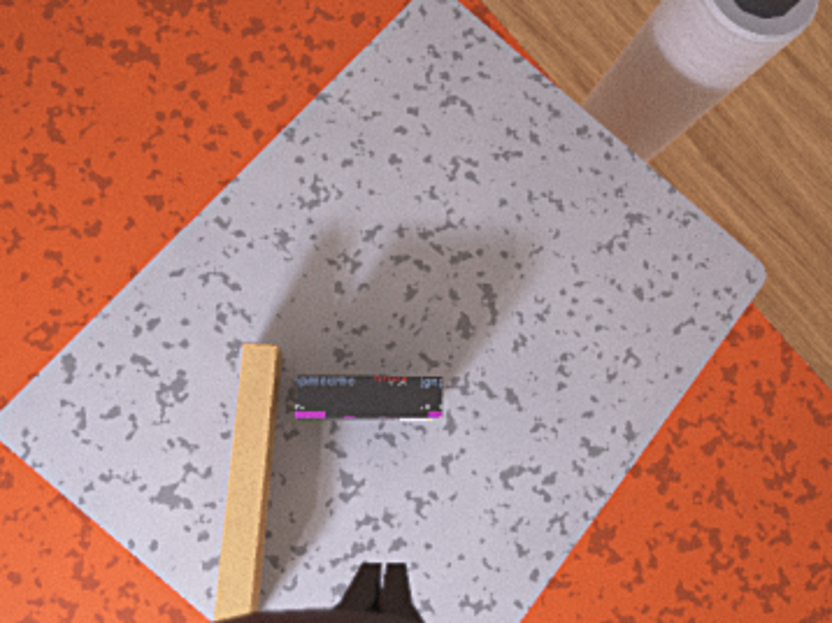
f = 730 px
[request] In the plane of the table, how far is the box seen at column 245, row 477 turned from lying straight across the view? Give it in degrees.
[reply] around 86°
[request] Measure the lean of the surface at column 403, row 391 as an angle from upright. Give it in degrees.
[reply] around 90°
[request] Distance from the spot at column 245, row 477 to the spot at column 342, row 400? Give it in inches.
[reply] around 2.4 inches
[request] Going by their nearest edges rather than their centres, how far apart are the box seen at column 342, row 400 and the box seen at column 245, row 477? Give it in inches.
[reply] around 0.4 inches
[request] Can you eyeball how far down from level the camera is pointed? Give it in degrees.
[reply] around 78°
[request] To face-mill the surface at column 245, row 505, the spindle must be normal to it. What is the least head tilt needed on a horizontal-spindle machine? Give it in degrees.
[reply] around 90°
